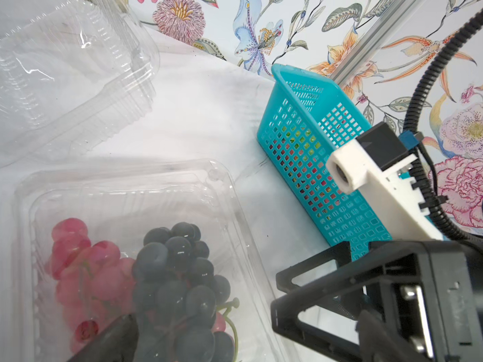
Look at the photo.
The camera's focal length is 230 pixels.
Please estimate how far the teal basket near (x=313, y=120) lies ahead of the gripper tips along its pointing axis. 23.6 centimetres more.
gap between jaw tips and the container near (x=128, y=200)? The fingertips are 16.9 centimetres from the container near (x=128, y=200).
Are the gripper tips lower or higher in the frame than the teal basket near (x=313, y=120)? The gripper tips are lower in the frame.
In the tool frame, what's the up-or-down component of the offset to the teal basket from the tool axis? You need 4.0 centimetres up.
